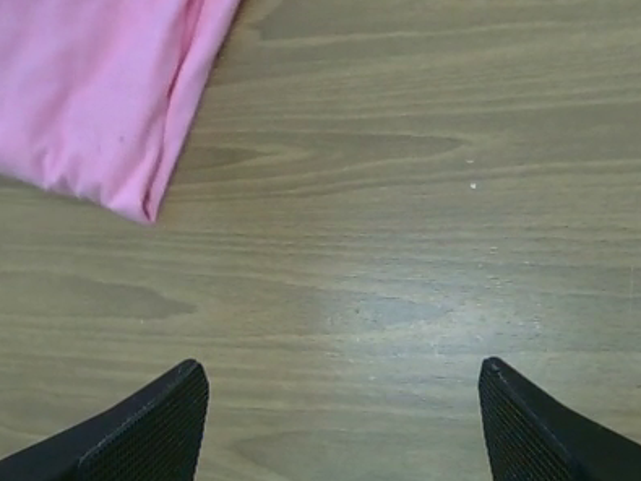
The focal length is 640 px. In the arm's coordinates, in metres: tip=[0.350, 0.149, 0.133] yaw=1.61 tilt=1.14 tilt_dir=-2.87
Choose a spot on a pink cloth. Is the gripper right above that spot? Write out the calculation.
Pink cloth: pixel (38, 34)
Where the gripper would land: (482, 396)
Gap right in the picture ~ -0.213 m
Gap up in the picture ~ 0.190 m
Picture right, in the arm's axes = (cos(yaw), sin(yaw)) = (cos(1.61), sin(1.61)) = (-0.039, 0.999)
Picture up, in the arm's axes = (-sin(yaw), cos(yaw)) = (-0.999, -0.039)
Move = gap right * picture right + gap up * picture up = -0.213 * (-0.039, 0.999) + 0.190 * (-0.999, -0.039) = (-0.182, -0.220) m
Target = tip + move = (0.350, 0.149) + (-0.182, -0.220) = (0.168, -0.071) m
Length of the move = sqrt((-0.182)**2 + (-0.220)**2) = 0.286 m
Lined up (within 0.02 m)? 0.286 >= 0.02, so no
